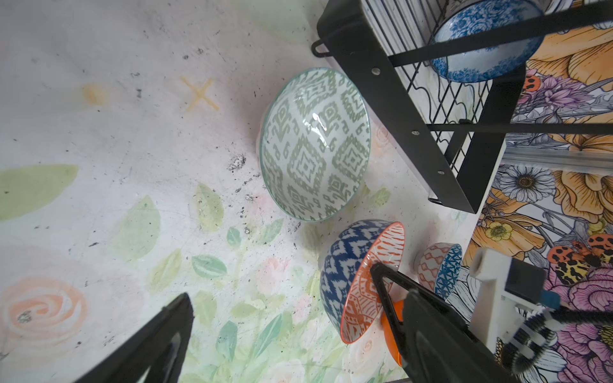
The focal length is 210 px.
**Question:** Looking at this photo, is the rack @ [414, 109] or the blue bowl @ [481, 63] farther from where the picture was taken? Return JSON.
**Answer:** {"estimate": "blue bowl"}

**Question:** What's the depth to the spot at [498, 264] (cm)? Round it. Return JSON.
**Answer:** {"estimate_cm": 20}

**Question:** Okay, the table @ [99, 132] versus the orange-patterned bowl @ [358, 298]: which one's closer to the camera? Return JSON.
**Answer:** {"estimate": "table"}

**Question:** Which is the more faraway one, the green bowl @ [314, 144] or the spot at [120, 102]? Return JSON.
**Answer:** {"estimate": "green bowl @ [314, 144]"}

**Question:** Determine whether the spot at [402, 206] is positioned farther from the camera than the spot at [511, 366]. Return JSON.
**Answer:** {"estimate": true}

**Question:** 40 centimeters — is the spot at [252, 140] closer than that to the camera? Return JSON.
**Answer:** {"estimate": true}

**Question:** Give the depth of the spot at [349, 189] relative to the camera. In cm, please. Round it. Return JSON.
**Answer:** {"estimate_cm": 21}

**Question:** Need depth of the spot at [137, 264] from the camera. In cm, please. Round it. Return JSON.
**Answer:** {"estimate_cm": 17}

